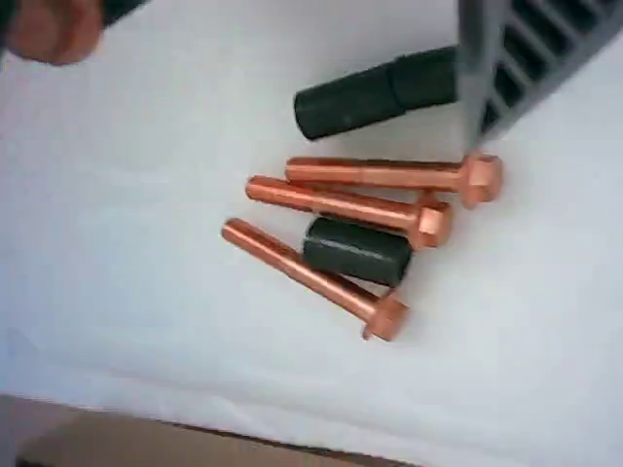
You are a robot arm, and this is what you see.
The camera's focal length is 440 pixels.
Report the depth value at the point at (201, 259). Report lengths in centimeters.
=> about 30.4 centimeters
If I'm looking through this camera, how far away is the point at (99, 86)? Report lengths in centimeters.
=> about 32.0 centimeters
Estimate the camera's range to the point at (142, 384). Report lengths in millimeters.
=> about 273 millimeters
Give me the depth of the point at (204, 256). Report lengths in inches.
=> about 12.0 inches
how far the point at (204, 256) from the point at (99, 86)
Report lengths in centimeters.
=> about 14.7 centimeters
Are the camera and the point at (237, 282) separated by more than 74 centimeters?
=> no
